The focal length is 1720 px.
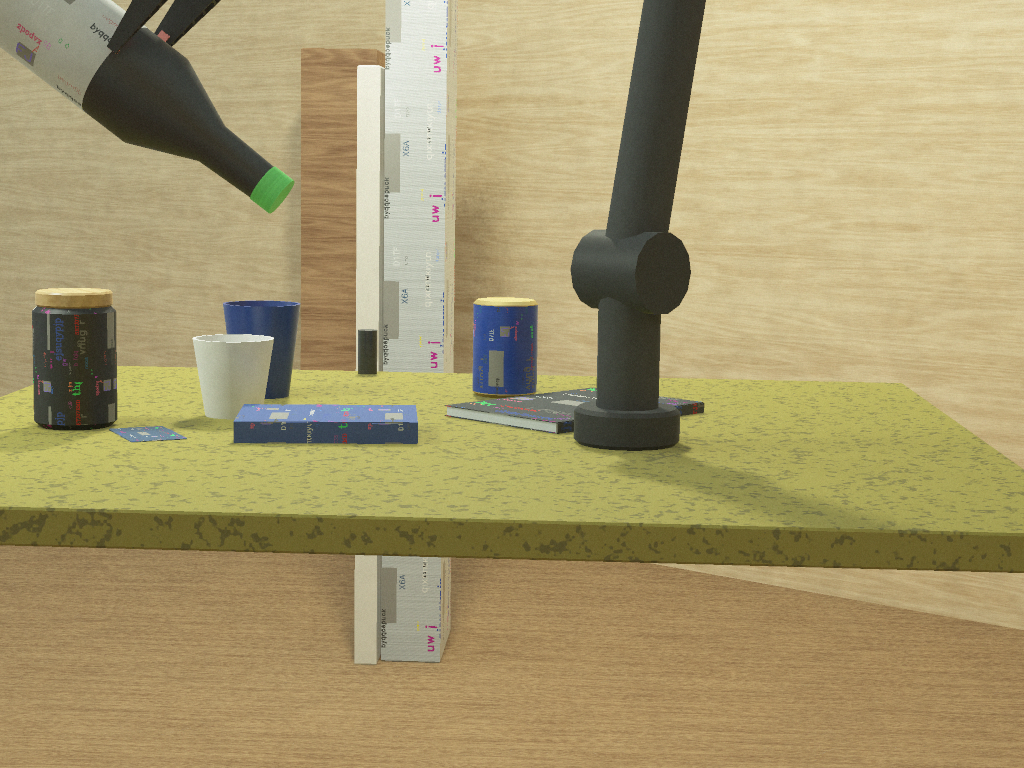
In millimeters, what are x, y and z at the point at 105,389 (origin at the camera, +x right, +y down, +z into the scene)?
(-397, 5, 1683)

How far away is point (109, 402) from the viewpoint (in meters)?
1.69

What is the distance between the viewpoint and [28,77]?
19.564 ft

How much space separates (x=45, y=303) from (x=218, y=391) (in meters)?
0.20

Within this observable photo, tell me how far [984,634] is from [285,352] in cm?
246.4

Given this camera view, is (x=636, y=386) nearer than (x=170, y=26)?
No

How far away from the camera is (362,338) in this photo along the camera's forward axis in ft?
7.08

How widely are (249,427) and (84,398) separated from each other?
0.18 meters

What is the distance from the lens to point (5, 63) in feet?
19.79

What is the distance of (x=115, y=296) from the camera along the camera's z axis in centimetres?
578.6

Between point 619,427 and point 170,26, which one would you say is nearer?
point 170,26

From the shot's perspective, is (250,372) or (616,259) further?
(250,372)

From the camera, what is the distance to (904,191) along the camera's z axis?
4035mm

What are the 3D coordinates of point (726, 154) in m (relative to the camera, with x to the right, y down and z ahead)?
(0.537, -0.574, 4.315)

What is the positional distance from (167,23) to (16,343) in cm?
507.6

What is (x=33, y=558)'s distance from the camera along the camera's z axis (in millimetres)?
4503

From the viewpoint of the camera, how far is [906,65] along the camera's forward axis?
400.4 cm

